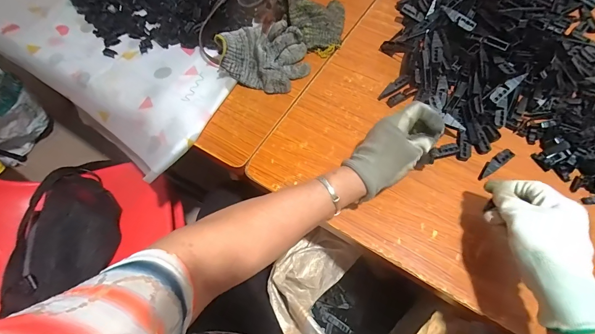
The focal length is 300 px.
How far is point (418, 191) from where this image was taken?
1.394 feet

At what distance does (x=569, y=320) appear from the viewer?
25.2cm

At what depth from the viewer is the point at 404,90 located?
19.52 inches

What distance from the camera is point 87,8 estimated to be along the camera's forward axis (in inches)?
24.21

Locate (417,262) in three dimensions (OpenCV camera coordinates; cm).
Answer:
(15.4, 12.3, 38.5)

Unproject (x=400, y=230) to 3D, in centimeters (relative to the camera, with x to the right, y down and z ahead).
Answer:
(13.9, 8.5, 40.5)

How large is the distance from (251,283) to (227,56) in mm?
383

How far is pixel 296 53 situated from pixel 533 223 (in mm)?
419

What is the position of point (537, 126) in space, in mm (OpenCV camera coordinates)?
(362, -61, 454)

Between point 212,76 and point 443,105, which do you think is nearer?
point 443,105

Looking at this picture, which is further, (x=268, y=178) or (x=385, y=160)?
(x=268, y=178)

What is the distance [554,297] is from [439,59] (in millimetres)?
353

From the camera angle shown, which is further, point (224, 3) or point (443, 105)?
point (224, 3)

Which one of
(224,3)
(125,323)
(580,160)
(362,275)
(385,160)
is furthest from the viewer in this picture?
(362,275)

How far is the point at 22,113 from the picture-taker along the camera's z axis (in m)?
0.952

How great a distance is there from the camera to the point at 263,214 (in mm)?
321

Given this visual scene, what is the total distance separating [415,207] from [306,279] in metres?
0.239

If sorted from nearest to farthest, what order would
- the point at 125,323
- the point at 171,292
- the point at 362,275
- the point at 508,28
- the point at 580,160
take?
the point at 125,323 < the point at 171,292 < the point at 580,160 < the point at 508,28 < the point at 362,275

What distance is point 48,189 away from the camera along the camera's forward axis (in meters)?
0.558

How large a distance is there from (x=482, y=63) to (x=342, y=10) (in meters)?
0.275

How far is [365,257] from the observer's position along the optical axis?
734 mm

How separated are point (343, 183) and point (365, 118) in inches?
7.00

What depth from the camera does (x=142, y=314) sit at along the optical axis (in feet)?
0.676
